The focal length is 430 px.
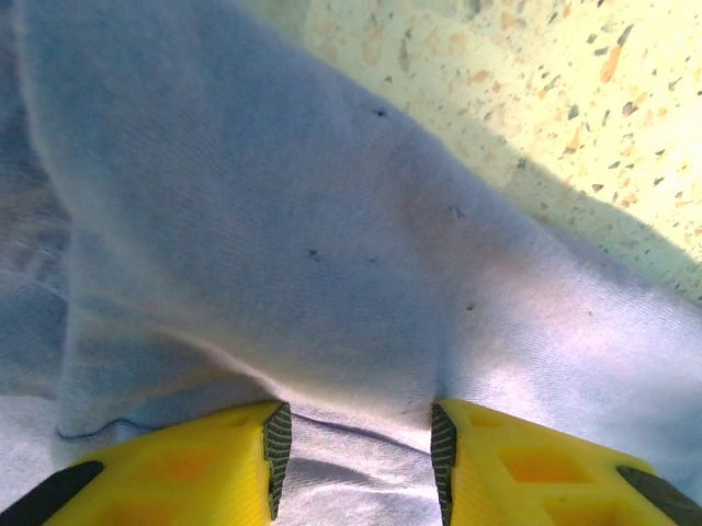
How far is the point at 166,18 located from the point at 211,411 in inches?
2.66

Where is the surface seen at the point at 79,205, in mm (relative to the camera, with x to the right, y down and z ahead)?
(-39, -8, 61)

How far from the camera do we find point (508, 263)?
0.087m

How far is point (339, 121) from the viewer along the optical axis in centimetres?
6.6

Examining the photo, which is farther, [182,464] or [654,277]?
[654,277]

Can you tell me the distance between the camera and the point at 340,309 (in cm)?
7.8

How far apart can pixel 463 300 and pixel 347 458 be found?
1.92 inches

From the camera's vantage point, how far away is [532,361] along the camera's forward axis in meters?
0.104

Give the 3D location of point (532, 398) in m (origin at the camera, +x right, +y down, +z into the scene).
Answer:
(0.047, 0.035, 0.111)

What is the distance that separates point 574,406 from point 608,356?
17 mm

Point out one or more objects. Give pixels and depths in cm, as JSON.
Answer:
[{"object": "lavender cloth", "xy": [274, 219], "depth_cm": 6.8}]

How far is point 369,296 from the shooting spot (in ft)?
0.263

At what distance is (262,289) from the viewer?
0.071 meters

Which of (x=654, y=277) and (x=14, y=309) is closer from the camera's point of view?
(x=14, y=309)

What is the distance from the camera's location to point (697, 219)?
4.14 inches

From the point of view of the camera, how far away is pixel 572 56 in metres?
0.074

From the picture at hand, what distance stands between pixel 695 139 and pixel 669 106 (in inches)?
0.52
